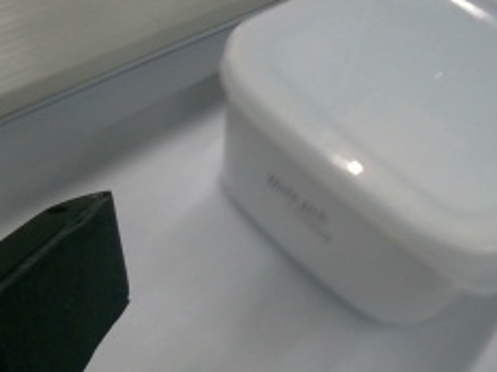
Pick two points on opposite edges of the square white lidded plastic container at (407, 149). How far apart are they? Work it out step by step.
Physical size: about 12.6 cm
Edges: (302, 262), (476, 1)
Size in pixels = sqrt((476 - 302)^2 + (262 - 1)^2) = 314 px
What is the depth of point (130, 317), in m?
0.155
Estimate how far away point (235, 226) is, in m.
0.184
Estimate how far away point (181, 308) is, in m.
0.160
